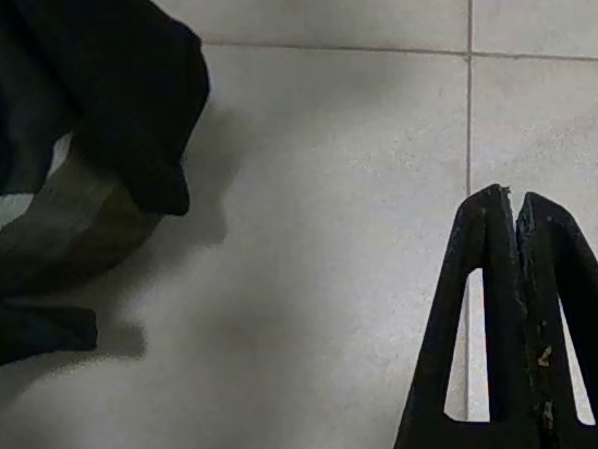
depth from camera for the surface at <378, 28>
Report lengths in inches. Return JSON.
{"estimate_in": 29.3}

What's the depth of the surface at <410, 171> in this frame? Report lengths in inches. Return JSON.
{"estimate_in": 27.2}

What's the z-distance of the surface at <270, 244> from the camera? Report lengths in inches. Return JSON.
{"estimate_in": 27.3}

